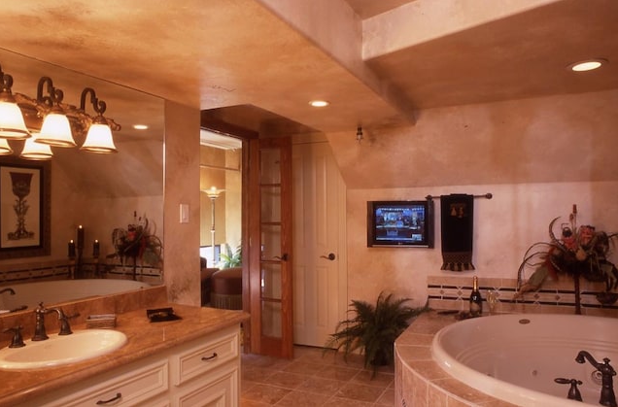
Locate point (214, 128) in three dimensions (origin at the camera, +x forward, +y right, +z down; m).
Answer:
(3.76, -0.81, -0.64)

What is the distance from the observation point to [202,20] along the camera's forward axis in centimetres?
148

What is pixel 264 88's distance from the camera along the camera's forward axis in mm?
2314

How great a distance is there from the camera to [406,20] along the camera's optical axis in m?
2.03

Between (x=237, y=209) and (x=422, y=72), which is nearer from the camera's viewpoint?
(x=422, y=72)

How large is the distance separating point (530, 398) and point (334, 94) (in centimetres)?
172

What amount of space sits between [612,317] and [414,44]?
102 inches

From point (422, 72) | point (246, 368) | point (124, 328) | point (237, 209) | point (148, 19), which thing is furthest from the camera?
point (237, 209)

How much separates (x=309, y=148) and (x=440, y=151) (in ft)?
4.79

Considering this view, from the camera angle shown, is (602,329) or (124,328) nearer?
(124,328)

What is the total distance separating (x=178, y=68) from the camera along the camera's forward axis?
6.47ft

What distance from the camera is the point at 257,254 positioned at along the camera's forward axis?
4.25 metres

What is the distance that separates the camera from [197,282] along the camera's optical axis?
2768mm

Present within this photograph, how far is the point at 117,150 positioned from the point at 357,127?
6.00 ft

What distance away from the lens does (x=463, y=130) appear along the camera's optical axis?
3.32 m

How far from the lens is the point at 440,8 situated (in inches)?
74.8

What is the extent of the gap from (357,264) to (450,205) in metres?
1.02

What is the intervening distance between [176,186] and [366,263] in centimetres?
205

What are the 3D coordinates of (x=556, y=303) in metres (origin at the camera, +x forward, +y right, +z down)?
(3.36, 1.90, 0.77)

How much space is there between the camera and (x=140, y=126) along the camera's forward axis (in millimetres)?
2432

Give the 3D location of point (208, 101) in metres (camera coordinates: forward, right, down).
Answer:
(2.55, -0.59, -0.59)

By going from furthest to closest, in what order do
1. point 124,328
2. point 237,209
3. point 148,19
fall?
point 237,209, point 124,328, point 148,19

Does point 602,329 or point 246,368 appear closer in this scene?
point 602,329
